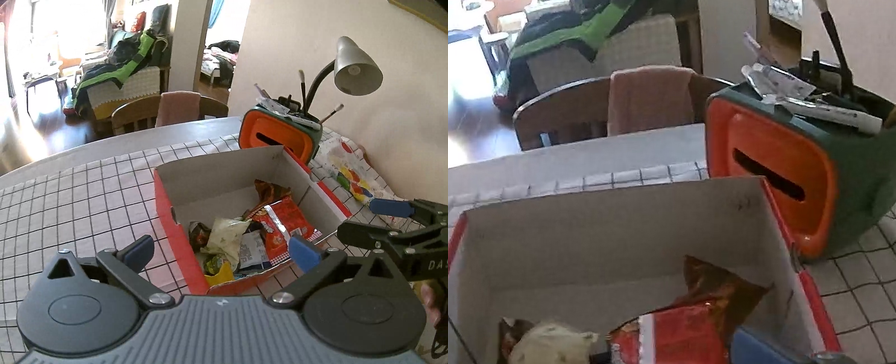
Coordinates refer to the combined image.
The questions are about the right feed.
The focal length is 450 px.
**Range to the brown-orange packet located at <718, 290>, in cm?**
35.0cm

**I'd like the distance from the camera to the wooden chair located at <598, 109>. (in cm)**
86.1cm

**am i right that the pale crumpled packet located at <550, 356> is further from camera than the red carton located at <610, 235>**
No

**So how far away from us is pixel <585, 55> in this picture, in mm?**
1811mm

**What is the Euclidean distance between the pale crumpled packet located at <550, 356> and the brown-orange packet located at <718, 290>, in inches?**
5.5in

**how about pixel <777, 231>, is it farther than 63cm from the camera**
No

